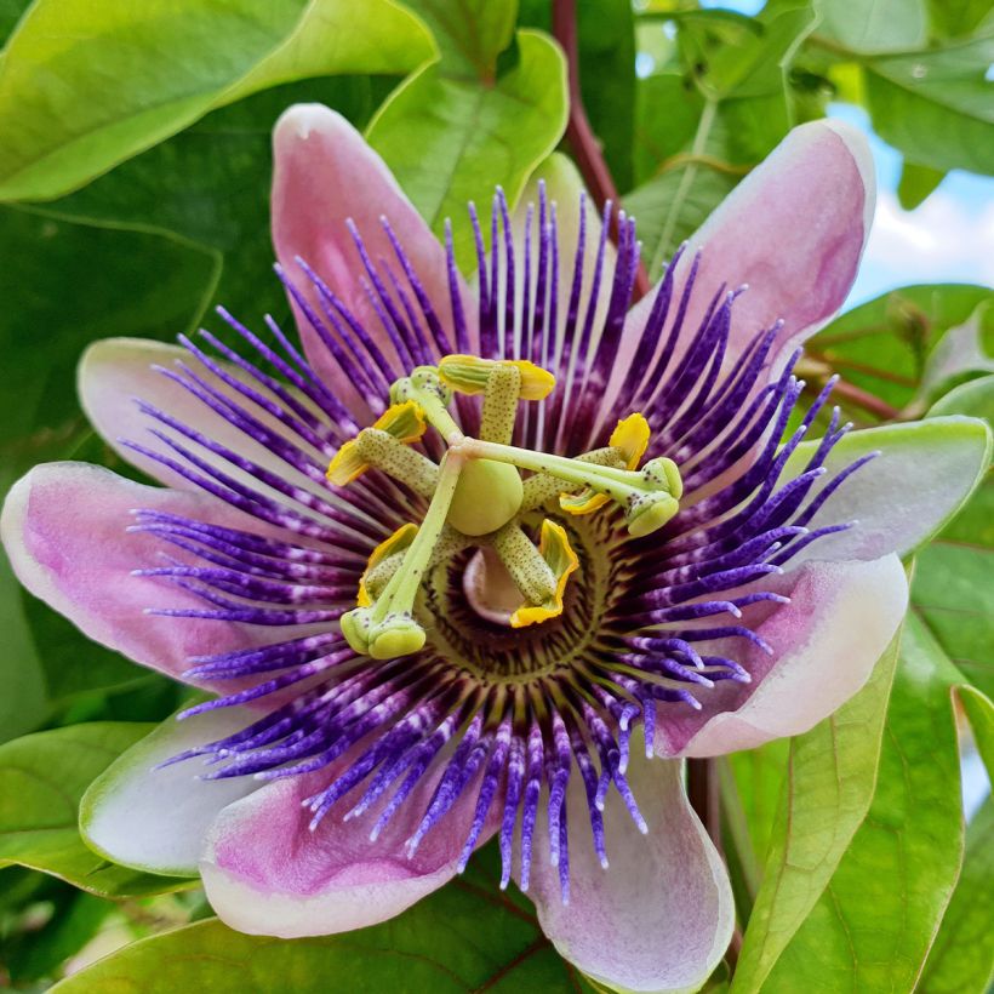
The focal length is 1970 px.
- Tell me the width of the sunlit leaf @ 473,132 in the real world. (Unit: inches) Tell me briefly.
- Around 0.7 inches across.
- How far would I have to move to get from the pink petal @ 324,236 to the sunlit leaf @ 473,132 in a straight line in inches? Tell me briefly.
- ~0.7 inches
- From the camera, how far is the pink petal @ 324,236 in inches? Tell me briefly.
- The pink petal @ 324,236 sits about 6.5 inches away.
